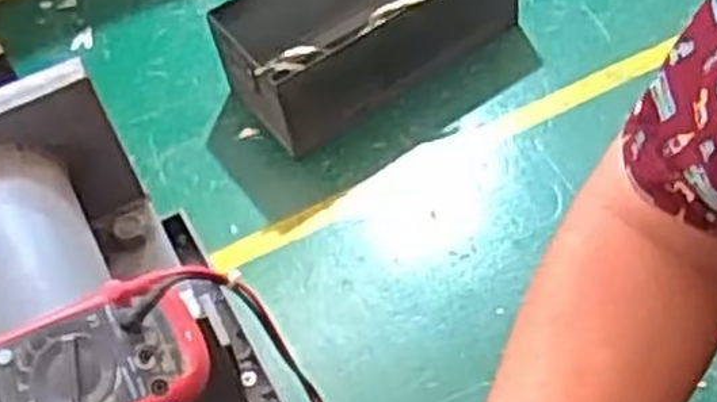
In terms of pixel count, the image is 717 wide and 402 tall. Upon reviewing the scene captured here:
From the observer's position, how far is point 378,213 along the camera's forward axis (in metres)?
1.820

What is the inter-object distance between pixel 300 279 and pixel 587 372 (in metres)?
1.354

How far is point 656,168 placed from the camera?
401 millimetres

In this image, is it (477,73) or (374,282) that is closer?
(374,282)

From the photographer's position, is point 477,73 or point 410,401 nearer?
point 410,401

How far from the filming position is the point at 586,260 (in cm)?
41.4

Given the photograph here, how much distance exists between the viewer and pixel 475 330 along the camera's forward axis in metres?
1.647

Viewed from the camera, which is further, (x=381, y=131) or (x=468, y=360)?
(x=381, y=131)

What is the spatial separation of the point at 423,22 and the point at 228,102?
442 millimetres

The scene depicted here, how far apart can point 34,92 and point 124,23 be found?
1.540 meters

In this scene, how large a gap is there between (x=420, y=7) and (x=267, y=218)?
49.0cm

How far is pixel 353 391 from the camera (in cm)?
158.9

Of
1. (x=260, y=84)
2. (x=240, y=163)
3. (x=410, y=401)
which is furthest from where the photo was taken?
(x=240, y=163)

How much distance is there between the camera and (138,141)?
1.999 meters

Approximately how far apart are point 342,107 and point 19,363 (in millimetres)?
1360

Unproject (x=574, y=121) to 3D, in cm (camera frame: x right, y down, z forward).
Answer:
(42.0, -15.6, 188.2)

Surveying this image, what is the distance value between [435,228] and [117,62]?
829 mm

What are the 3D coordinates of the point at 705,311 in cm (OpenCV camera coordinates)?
(15.2, 4.9, 42.2)

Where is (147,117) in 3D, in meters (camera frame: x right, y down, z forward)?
(-0.435, -0.174, 2.047)

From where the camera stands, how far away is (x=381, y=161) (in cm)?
190.9

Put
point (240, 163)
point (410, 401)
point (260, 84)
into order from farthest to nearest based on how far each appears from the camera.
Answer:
point (240, 163), point (260, 84), point (410, 401)

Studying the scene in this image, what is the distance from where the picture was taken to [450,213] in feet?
5.904

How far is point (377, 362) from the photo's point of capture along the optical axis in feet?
5.339
